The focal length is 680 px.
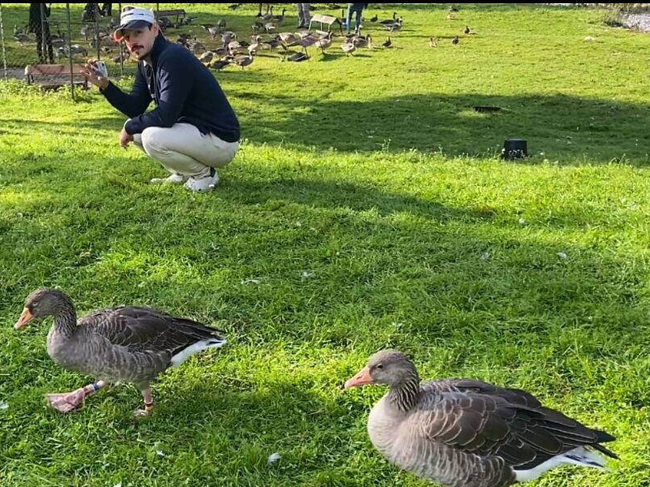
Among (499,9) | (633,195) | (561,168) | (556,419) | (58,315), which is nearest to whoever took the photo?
(556,419)

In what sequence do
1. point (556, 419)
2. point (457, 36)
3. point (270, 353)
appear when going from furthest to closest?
point (457, 36) > point (270, 353) > point (556, 419)

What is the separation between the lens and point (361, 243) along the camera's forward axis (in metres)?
4.80

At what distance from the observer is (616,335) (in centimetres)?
363

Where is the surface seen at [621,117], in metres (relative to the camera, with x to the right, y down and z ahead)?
(5.07, -2.16, 11.58)

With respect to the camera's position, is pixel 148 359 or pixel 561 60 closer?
pixel 148 359

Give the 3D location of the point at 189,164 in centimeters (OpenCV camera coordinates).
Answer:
(-115, -67, 579)

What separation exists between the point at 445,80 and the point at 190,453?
13.4 m

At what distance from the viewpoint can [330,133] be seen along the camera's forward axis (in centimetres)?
1031

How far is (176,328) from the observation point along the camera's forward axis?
3.12 meters

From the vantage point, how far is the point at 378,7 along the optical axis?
30.9 metres

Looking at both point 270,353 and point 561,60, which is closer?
point 270,353

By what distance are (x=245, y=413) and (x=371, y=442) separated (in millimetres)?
619

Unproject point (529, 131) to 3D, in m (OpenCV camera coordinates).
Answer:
(3.17, -1.75, 10.55)

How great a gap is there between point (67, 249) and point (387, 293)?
2.21 meters

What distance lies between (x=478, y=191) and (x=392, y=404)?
3683 millimetres

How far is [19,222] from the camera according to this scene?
5067mm

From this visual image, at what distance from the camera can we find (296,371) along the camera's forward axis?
11.2 feet

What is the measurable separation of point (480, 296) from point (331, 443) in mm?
1535

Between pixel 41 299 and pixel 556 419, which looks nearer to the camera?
pixel 556 419

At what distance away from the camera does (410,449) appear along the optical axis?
2.49 m

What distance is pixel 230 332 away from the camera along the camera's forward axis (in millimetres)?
3745

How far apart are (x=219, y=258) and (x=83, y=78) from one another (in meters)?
10.6
